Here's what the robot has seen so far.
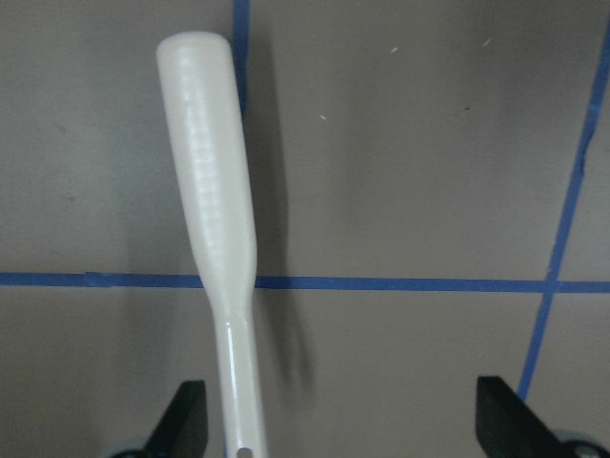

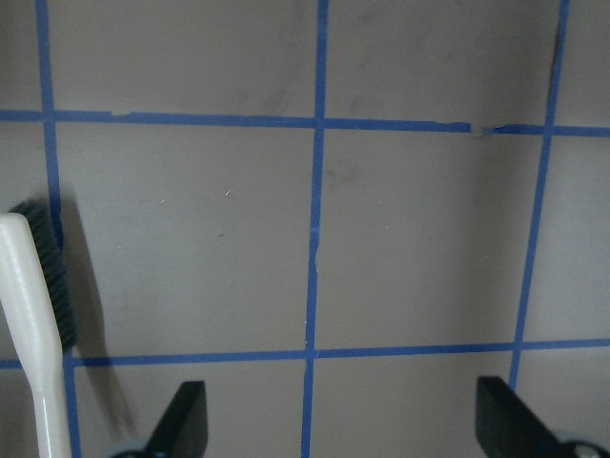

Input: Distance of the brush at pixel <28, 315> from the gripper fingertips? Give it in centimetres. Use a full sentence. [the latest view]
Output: From the end effector fingertips to the brush at pixel <28, 315> it is 34.1 centimetres.
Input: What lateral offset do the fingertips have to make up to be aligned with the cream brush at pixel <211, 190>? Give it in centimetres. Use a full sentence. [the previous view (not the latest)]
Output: Seen from the wrist camera, the cream brush at pixel <211, 190> is offset from the fingertips by 6.4 centimetres to the left.
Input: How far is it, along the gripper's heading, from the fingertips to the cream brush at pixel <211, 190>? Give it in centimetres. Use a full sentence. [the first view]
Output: Depth-wise, along the approach, the cream brush at pixel <211, 190> lies in front of the fingers by 8.6 centimetres.
